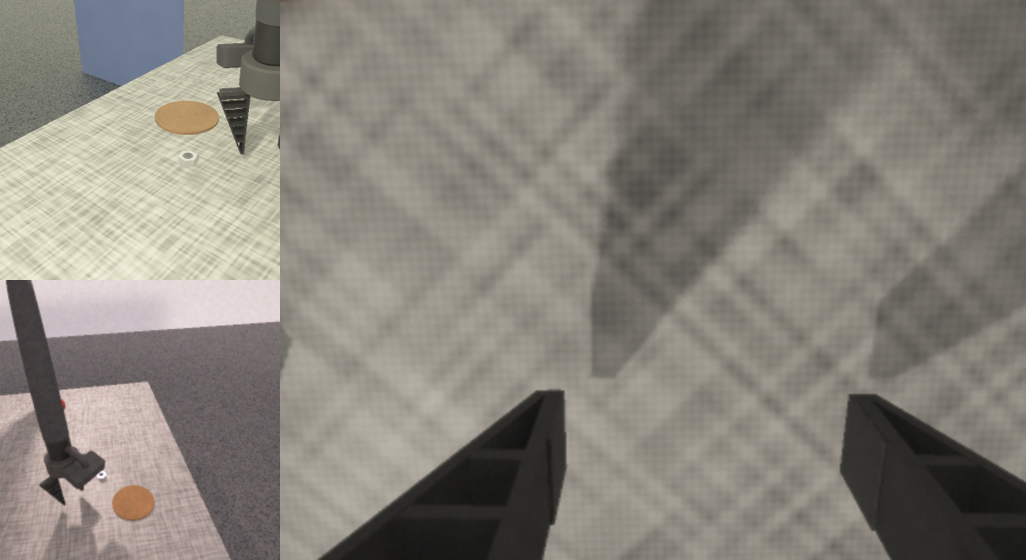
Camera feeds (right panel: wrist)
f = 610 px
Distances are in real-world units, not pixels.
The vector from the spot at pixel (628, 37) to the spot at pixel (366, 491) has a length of 9.3 cm.
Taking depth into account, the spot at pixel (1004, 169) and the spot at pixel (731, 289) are 4.7 cm apart.
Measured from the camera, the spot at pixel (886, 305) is 10.4 cm away.
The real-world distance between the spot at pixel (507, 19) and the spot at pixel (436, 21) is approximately 1.1 cm.
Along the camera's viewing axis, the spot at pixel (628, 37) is 9.2 cm out.
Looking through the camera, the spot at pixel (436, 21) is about 9.1 cm away.
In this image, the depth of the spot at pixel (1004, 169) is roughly 9.9 cm.
